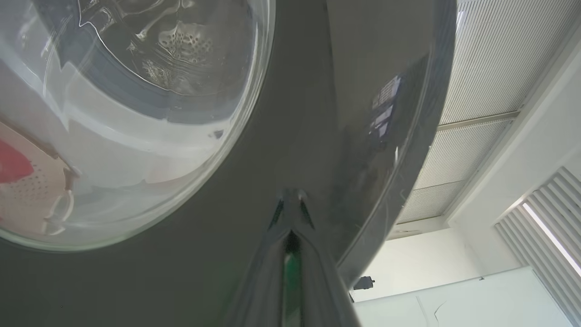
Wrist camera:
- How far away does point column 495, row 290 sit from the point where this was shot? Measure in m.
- Approximately 1.19 meters.
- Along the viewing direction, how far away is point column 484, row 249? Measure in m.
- Approximately 2.14 meters.
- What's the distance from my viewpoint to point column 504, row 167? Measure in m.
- Approximately 1.92 meters.
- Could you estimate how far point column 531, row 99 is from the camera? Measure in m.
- Approximately 1.61 meters.
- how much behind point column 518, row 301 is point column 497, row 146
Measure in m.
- Approximately 0.81 meters.
